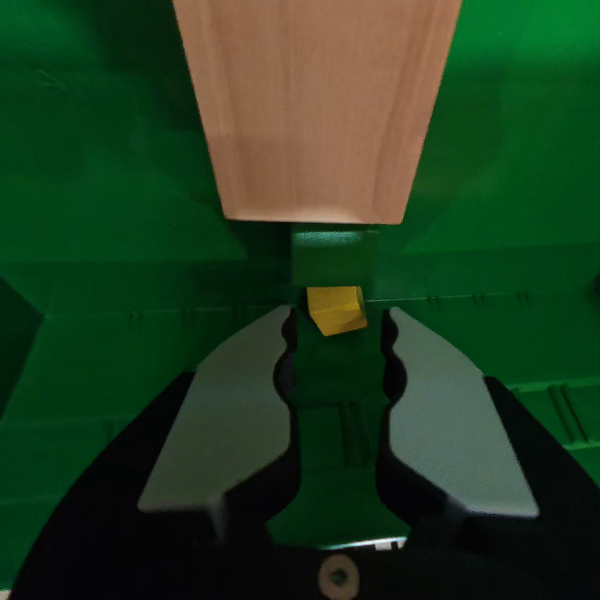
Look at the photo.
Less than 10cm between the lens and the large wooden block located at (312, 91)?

Yep

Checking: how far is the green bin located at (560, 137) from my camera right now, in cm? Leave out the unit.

10.8

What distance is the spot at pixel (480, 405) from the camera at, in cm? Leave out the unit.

7.9

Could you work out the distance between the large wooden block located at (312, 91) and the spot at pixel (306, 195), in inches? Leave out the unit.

0.7

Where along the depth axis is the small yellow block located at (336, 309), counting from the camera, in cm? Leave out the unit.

14.0

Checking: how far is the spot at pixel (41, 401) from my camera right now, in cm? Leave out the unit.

14.9

